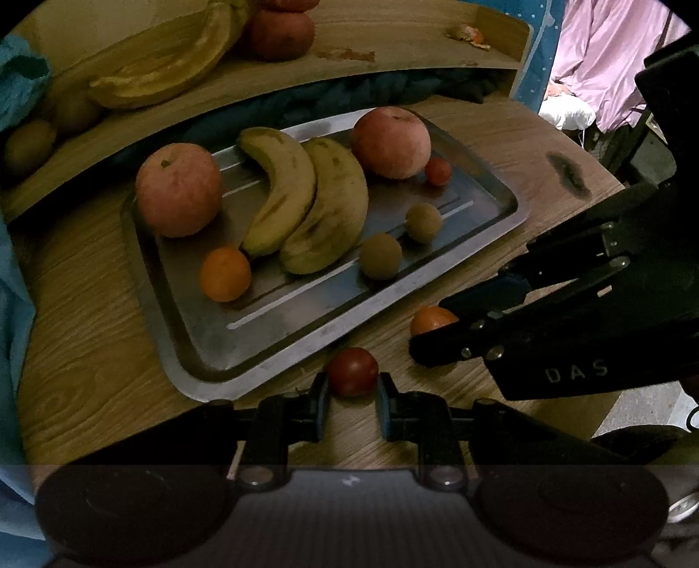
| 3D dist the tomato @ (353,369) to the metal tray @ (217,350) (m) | 0.089 |
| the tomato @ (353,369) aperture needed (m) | 0.027 |
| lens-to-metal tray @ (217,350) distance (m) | 0.190 |
